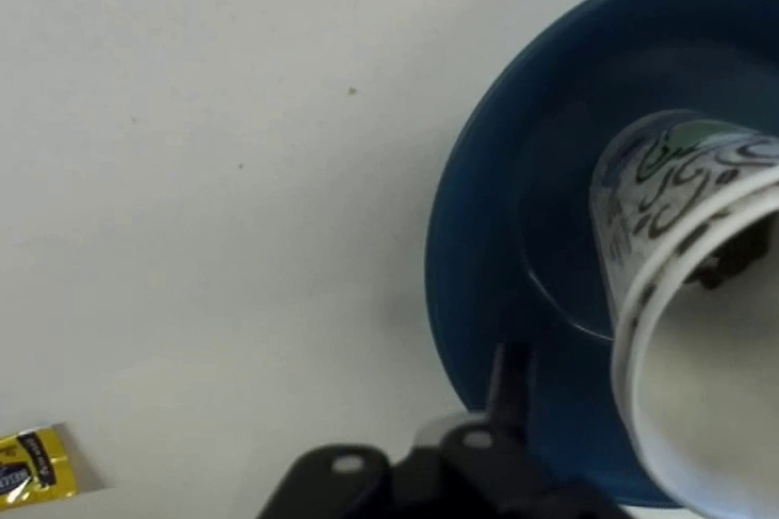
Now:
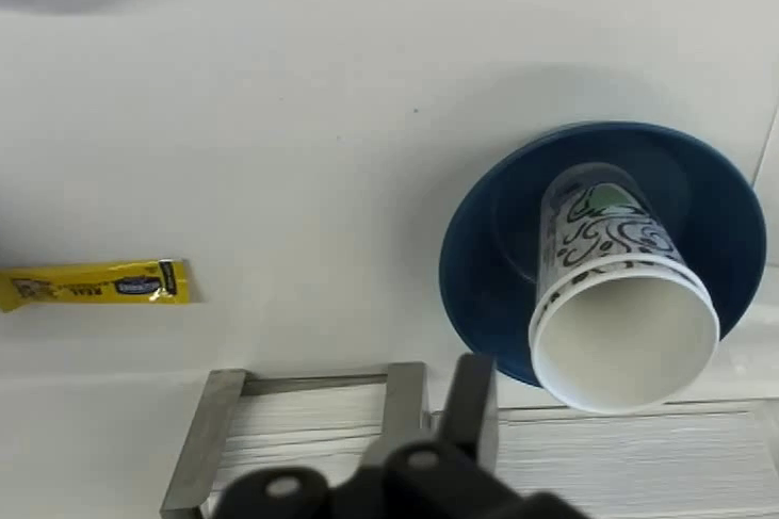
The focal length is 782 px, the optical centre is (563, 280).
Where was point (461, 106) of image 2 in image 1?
[421, 64]
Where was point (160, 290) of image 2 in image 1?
[29, 482]
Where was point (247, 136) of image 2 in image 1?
[94, 196]
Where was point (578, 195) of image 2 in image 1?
[645, 148]
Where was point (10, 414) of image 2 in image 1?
out of view
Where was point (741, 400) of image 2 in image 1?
out of view
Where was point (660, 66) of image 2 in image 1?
out of view
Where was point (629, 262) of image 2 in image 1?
out of view
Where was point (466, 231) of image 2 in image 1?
[470, 264]
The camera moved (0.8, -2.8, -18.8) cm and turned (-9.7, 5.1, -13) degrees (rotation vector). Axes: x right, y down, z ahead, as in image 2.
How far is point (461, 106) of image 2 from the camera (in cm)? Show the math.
Match in image 1: (421, 64)
Lens distortion: small
Corrected for the turn = (421, 64) rotated by (9.7, -5.1, 13) degrees = (409, -129)
Shift in y = -129 - 106 = -235 px
Pixels from centre = -129 - 280 = -409 px
Depth = (focal length × move down - pixels from centre × move ahead) / shift = (782 × (-2.8) - (-409) × (-18.8)) / (-235) = (-2189.6 - 7689.2) / (-235) = -9878.8 / (-235) = 42.0 cm
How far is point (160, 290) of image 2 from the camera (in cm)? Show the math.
Match in image 1: (29, 482)
Lens distortion: small
Corrected for the turn = (29, 482) rotated by (9.7, -5.1, 13) degrees = (-89, 217)
Shift in x = -89 - 160 = -249 px
Pixels from centre = -89 - 563 = -652 px
Depth = (focal length × move right - pixels from centre × move ahead) / shift = (782 × 0.8 - (-652) × (-18.8)) / (-249) = (625.6 - 12257.6) / (-249) = -11632 / (-249) = 46.7 cm
